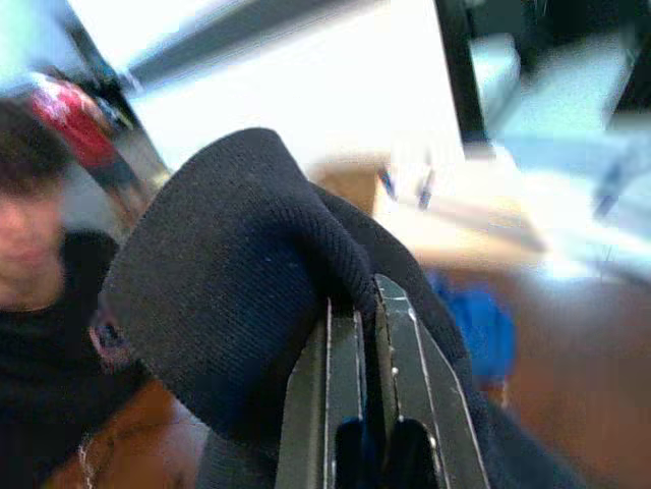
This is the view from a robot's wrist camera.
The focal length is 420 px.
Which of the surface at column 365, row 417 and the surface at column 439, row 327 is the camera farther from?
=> surface at column 439, row 327
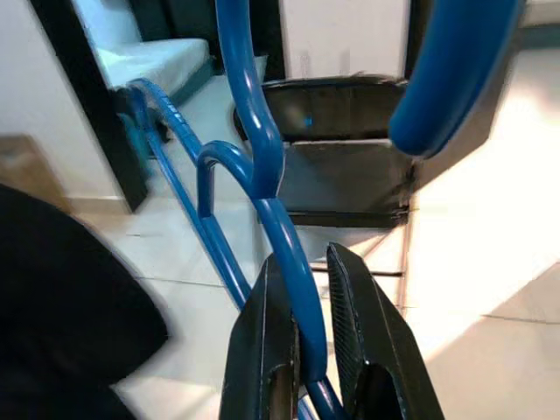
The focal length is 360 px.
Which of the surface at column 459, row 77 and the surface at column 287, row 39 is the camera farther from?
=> surface at column 287, row 39
